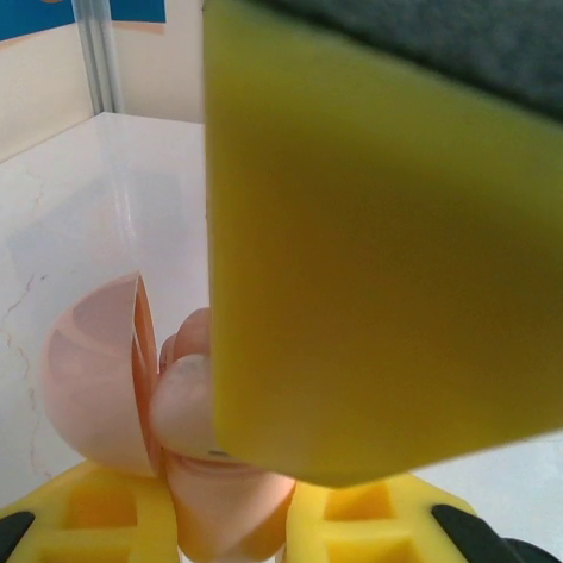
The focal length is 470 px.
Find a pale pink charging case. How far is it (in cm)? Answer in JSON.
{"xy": [99, 363], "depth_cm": 6.3}
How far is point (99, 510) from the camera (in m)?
0.07
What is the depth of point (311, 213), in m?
0.03
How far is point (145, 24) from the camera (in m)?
0.72
